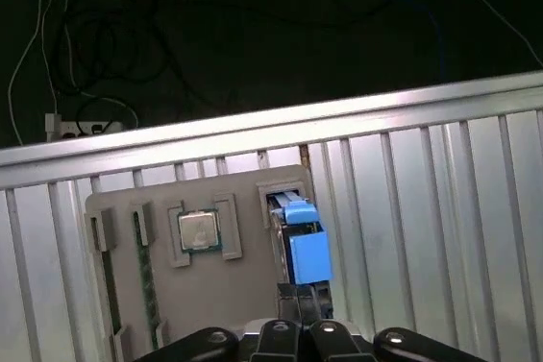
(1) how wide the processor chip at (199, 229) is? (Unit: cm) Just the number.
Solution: 3.4
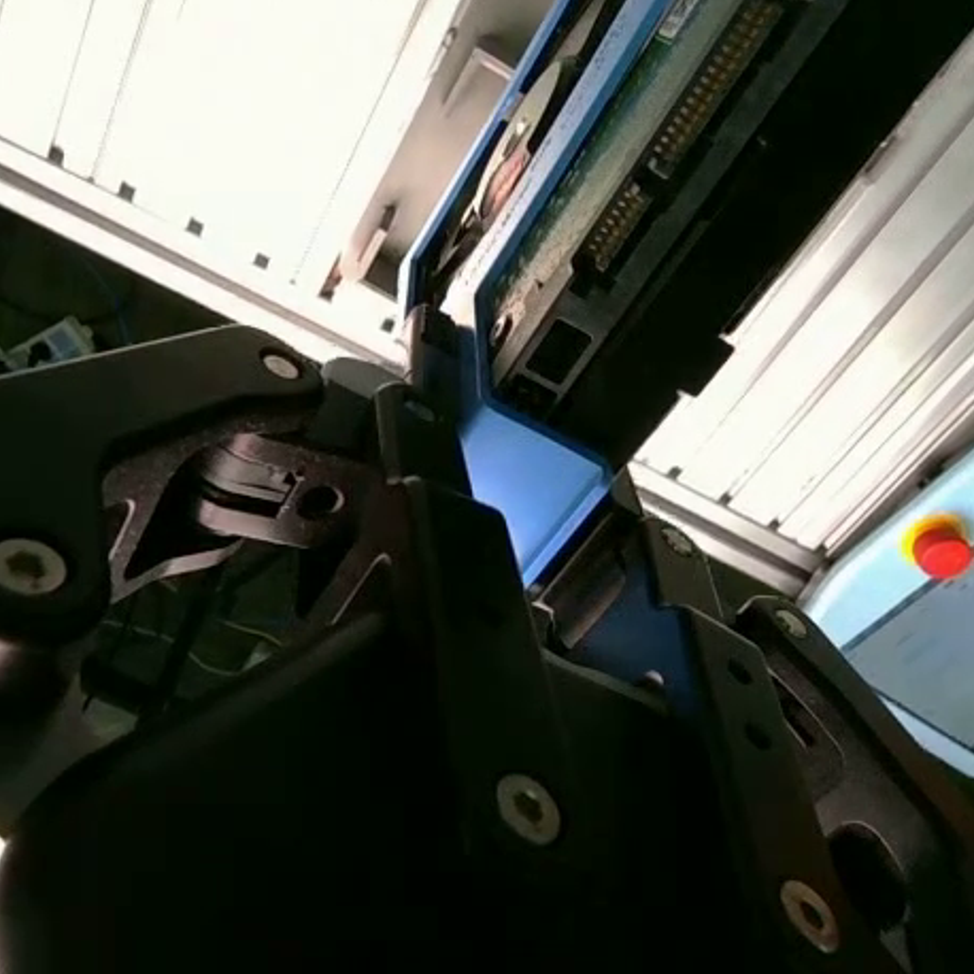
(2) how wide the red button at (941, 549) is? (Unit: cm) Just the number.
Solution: 3.2
